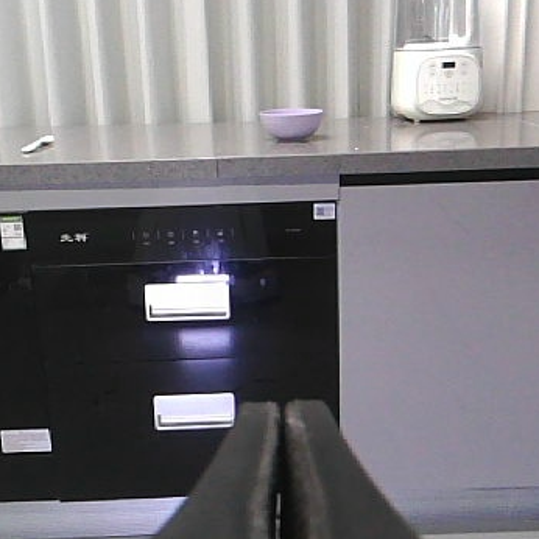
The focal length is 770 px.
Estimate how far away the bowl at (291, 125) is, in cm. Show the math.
Real size ≈ 11.7 cm
Edges: (262, 125), (320, 125)
Size in pixels = 320 − 262 = 58 px
Distance = focal length × real size / size in pixels = 770 × 11.7 / 58 = 155.3 cm
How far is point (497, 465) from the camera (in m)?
1.626
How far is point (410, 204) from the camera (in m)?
1.452
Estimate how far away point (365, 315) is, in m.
1.520
